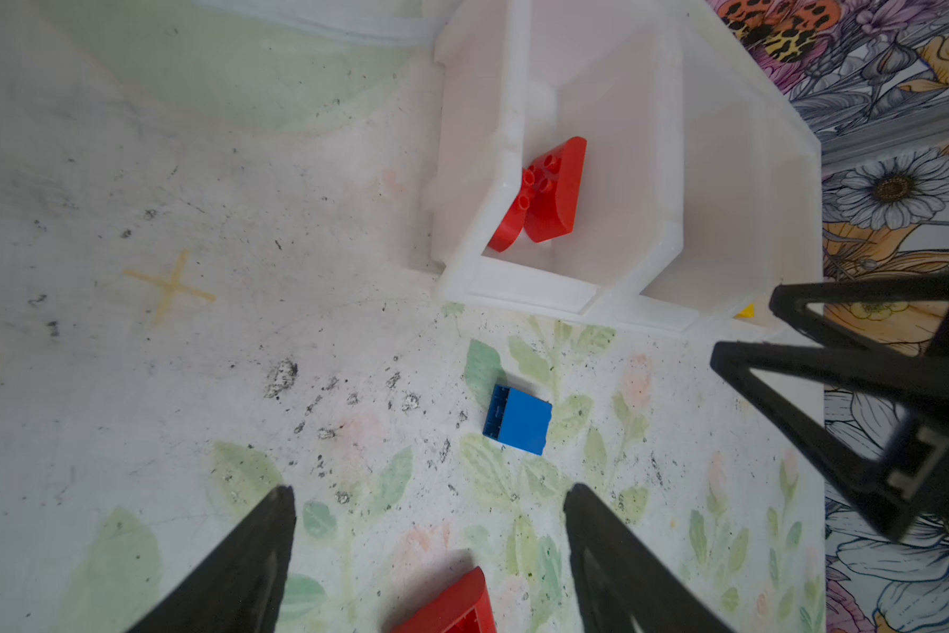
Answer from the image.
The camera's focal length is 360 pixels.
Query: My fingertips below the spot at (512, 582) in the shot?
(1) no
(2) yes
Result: (1) no
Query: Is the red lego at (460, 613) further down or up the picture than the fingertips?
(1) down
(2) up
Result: (1) down
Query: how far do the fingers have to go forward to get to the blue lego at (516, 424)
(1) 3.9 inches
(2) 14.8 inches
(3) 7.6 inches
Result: (1) 3.9 inches
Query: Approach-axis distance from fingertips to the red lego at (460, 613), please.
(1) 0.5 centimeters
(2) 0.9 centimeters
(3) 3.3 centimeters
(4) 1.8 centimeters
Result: (3) 3.3 centimeters
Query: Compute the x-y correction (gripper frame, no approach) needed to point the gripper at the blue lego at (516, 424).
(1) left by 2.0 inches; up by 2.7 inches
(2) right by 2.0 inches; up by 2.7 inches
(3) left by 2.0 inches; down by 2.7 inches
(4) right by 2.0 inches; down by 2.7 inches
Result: (4) right by 2.0 inches; down by 2.7 inches
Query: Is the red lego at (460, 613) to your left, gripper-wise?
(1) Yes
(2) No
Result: (2) No
